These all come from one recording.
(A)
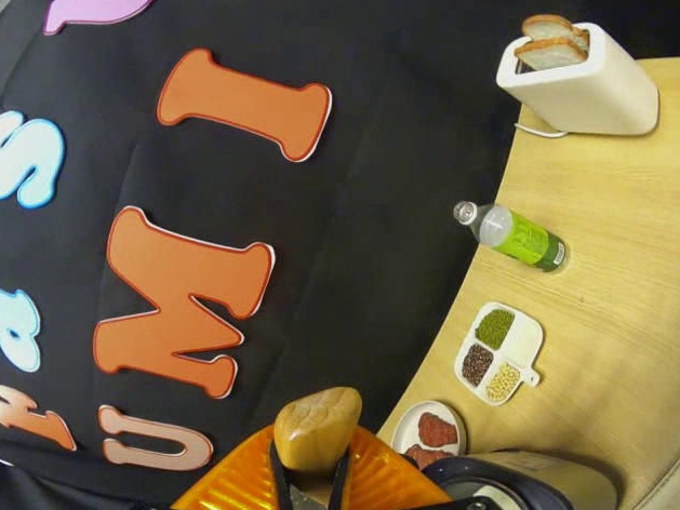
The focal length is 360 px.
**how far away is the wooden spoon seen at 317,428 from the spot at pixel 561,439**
46.4 cm

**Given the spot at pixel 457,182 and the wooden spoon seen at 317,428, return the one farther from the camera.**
the spot at pixel 457,182

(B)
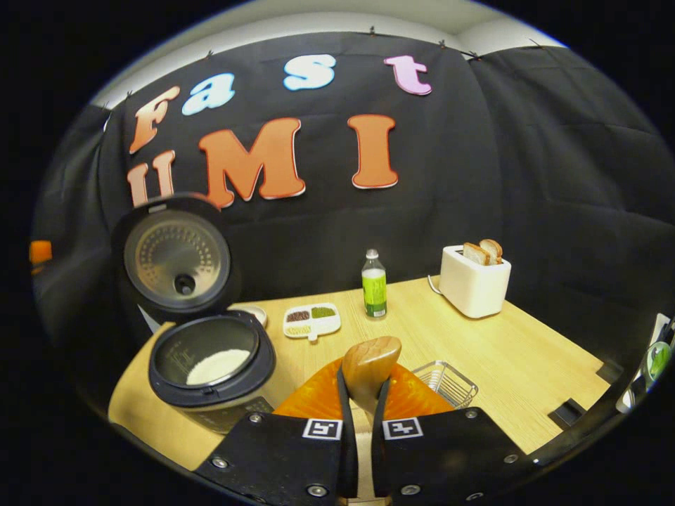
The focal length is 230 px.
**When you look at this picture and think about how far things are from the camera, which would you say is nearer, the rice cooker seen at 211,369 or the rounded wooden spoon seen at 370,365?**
the rounded wooden spoon

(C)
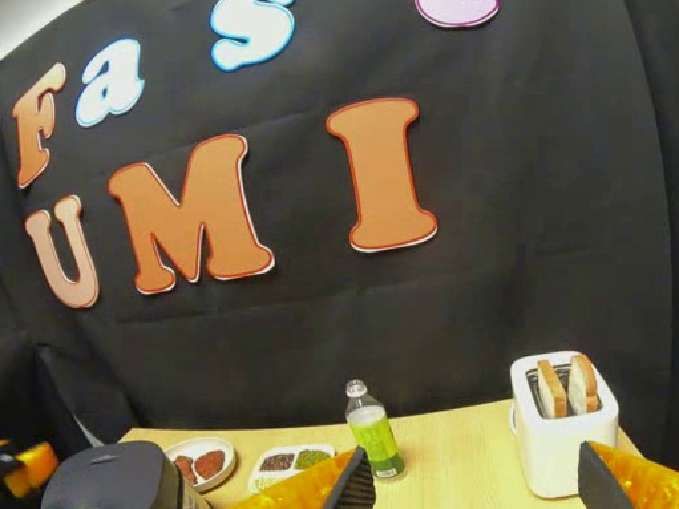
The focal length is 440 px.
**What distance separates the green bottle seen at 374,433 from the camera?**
60.0 cm

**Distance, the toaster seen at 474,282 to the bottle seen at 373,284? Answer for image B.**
25.7 cm

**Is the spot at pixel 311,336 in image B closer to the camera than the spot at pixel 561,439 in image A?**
no

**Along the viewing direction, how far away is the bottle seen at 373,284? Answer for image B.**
55.6 cm

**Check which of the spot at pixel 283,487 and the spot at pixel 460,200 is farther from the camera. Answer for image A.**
the spot at pixel 460,200

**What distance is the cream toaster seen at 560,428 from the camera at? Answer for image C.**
40.4 cm

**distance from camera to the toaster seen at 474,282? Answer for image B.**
46.3 cm

